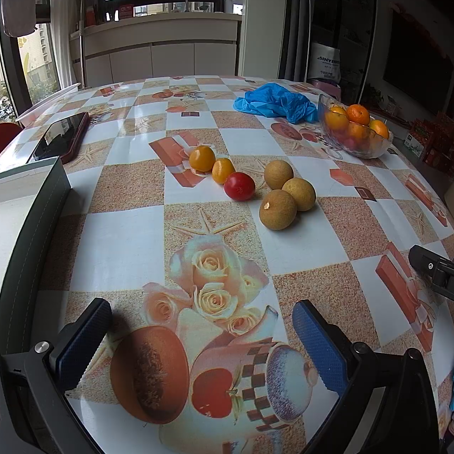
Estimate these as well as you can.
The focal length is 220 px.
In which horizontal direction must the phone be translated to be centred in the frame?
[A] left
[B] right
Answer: B
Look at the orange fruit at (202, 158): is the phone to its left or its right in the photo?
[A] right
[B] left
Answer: B
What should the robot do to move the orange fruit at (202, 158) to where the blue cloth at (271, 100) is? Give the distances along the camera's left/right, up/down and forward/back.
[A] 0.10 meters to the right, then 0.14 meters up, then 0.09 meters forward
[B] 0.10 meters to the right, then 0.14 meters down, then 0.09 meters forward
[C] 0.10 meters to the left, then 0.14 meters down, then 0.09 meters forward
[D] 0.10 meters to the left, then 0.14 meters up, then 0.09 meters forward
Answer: A
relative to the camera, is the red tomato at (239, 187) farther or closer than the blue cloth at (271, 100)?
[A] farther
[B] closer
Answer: B
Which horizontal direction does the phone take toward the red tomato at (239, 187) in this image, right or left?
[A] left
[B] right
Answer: B
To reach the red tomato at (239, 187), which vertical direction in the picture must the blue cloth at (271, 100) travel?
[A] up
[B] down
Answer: B
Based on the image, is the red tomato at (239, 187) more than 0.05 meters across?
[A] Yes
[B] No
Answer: B
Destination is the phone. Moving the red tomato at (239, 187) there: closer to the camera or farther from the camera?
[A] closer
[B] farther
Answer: B
